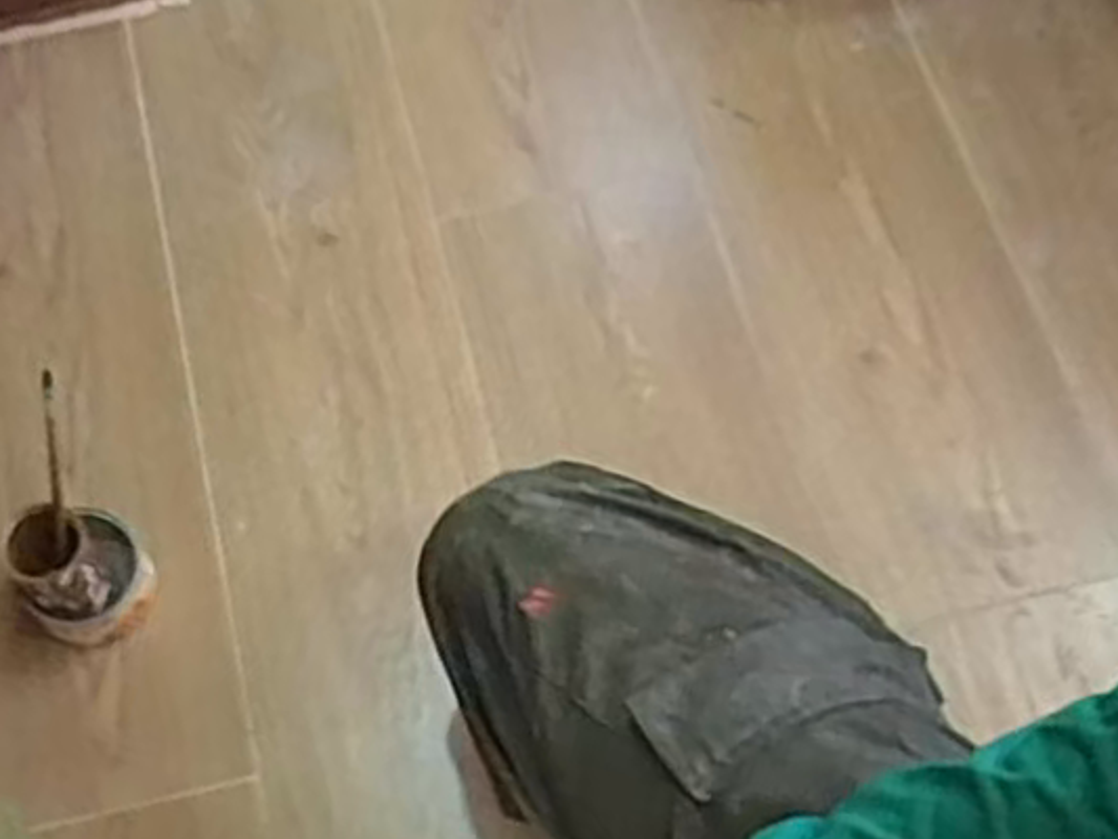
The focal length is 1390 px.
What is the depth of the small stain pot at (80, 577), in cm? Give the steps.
Edges: (7, 577), (156, 577)
Physical size ≈ 9.7 cm
Apparent size = 156 - 7 = 149 px
Distance = focal length · physical size / apparent size = 1390 · 9.7 / 149 = 90.5 cm
